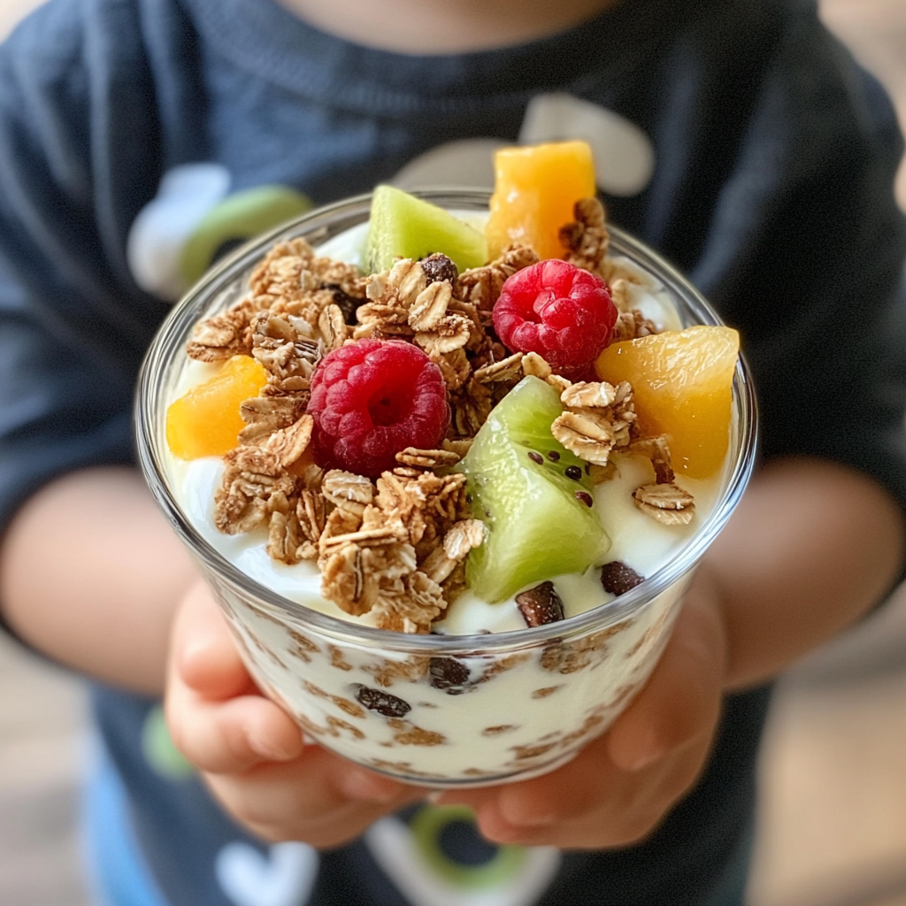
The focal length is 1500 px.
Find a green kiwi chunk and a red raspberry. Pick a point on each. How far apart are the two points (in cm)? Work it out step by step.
Green kiwi chunk: pixel (528, 498), depth ≈ 23.7 cm
Red raspberry: pixel (375, 405), depth ≈ 24.5 cm
Difference across the image ≈ 2.9 cm
Depth difference = 24.5 - 23.7 = 0.8 cm
Total distance = sqrt(difference across the image^2 + depth difference^2) = sqrt(2.9^2 + 0.8^2) = 3.0 cm
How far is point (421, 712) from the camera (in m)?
0.26
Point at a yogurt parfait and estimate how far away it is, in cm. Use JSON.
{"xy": [449, 464], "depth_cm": 24.6}
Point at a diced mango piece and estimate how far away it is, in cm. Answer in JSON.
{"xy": [680, 391], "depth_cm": 25.1}
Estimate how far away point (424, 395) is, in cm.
24.3
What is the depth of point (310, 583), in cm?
24.0
